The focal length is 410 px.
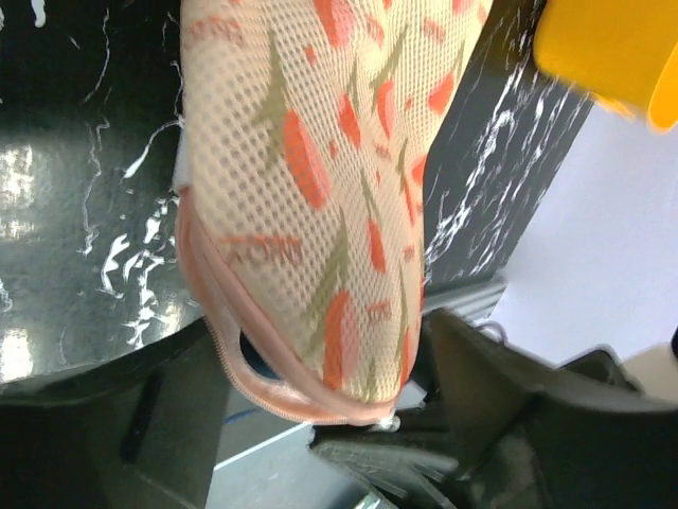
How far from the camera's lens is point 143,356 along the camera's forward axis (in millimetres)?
93

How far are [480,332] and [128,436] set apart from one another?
87 mm

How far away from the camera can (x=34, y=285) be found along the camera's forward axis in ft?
0.648

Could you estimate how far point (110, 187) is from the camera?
0.650 ft

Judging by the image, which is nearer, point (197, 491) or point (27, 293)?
point (197, 491)

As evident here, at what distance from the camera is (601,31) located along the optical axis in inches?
13.03

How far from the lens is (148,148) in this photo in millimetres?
201

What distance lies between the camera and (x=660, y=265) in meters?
0.596

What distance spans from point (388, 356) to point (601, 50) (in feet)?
1.137

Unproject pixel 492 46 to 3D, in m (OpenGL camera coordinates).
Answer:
(0.129, 0.181, -0.349)

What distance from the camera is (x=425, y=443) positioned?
0.157 meters

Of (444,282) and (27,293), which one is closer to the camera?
(27,293)

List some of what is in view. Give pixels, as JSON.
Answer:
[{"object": "bag", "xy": [318, 158]}]

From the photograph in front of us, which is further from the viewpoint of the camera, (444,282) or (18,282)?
(444,282)

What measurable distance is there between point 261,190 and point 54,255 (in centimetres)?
15.7

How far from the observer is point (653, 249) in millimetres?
599

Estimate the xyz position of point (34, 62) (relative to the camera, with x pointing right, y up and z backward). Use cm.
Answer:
(-11.7, 7.5, -15.6)

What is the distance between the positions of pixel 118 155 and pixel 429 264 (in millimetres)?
368
